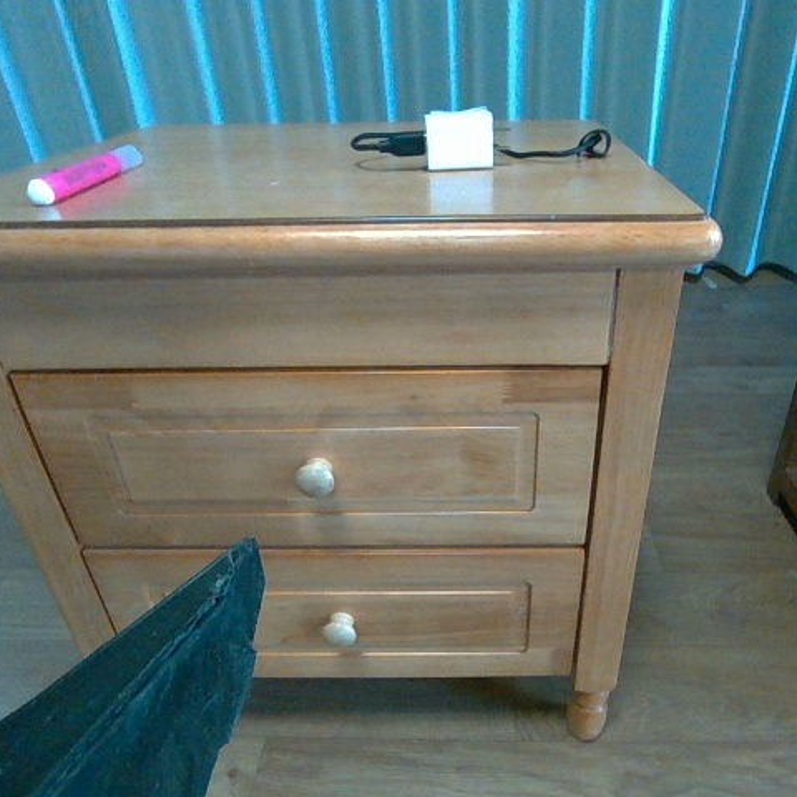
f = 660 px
Question for the scene: gripper goes 14 inches ahead in its facing direction — is the drawer at (435, 457) still beyond it? Answer yes or no.
no
gripper to the drawer at (435, 457): go left or go right?
Horizontally, the drawer at (435, 457) is offset from the gripper to the left.
